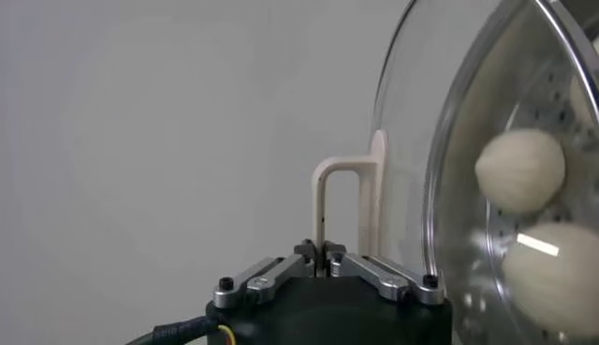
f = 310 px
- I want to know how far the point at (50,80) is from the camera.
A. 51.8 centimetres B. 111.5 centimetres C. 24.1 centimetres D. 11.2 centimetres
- A
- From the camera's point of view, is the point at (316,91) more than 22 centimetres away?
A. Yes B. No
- A
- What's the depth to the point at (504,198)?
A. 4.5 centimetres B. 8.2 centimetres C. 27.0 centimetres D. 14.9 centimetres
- C
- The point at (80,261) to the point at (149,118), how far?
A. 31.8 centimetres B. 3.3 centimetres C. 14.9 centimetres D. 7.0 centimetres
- A
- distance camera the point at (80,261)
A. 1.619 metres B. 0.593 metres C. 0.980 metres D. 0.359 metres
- B
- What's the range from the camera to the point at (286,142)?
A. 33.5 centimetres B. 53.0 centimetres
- B
